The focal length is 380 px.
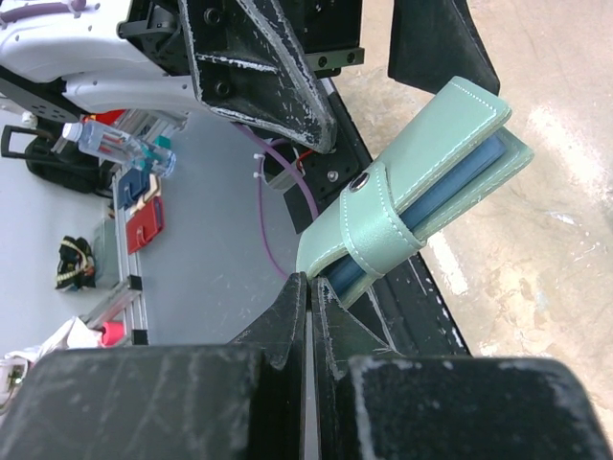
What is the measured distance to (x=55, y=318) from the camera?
2230 millimetres

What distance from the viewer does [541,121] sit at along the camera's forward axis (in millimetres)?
328

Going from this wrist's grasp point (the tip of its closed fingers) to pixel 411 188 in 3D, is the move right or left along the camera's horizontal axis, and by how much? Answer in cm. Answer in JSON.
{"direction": "right", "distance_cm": 3.2}

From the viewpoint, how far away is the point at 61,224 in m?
2.510

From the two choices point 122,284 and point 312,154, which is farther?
point 122,284

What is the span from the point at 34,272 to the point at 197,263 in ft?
7.355

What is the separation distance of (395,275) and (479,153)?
285 millimetres

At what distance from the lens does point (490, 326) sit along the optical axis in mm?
324

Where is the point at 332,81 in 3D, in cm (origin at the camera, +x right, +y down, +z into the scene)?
(2.5, -20.5, 50.2)

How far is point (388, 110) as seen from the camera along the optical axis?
1.429ft

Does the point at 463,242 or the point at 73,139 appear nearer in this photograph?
the point at 463,242

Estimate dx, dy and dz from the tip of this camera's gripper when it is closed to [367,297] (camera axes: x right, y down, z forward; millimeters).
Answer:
(58, 48, 251)

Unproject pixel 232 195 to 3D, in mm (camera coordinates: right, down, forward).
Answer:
(-127, -62, 587)

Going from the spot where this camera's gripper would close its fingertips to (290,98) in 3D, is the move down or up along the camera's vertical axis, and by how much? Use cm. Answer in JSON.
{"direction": "up", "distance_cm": 7.0}

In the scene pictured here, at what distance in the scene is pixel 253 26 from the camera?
0.475 ft

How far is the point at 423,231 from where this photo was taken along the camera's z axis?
0.126 metres

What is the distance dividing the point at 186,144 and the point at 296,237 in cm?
36.1

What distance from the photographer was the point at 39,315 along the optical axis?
217.7 centimetres

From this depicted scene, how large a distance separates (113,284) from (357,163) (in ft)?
8.250

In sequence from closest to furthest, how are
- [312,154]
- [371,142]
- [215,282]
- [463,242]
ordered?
1. [463,242]
2. [371,142]
3. [312,154]
4. [215,282]

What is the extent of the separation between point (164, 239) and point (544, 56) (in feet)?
2.062

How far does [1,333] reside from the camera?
201.6 centimetres

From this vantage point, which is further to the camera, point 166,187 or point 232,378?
point 166,187

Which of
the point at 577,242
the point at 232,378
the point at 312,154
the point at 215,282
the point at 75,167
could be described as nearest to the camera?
the point at 232,378

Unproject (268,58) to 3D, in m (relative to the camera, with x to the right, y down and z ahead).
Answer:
(-0.018, -0.068, 0.145)

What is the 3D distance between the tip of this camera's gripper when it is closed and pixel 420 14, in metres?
0.146

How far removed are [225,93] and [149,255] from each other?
619 millimetres
